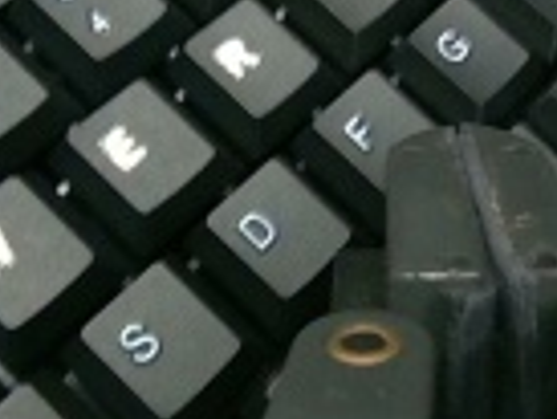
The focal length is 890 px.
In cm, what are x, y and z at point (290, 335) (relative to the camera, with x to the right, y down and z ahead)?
(0.2, 1.5, 10.7)

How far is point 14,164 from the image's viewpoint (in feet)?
0.36

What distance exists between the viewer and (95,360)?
0.333ft

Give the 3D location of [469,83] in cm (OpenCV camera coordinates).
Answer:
(2.6, -1.7, 11.8)

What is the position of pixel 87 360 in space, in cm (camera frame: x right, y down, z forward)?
(-2.1, 1.6, 10.2)

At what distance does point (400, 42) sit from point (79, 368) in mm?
61

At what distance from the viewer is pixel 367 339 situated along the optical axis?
0.07m

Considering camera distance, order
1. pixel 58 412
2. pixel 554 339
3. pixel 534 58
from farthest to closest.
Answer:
pixel 534 58, pixel 58 412, pixel 554 339

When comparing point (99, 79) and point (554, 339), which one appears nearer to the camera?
point (554, 339)

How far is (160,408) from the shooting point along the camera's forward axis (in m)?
0.10

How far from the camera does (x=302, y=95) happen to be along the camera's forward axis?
116 millimetres

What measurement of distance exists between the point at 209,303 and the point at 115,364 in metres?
0.01

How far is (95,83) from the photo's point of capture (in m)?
0.11

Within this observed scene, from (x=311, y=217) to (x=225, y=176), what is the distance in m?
0.01

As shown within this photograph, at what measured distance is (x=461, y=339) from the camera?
76mm

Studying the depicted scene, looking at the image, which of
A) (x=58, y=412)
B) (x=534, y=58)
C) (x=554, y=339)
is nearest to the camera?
(x=554, y=339)

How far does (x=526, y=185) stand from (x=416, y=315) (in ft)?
0.06

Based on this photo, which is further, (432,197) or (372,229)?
(372,229)

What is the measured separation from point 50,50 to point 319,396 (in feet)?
0.23

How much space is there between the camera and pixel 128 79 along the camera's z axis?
0.380ft

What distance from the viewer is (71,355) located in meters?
0.10

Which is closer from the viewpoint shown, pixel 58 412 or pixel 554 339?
pixel 554 339
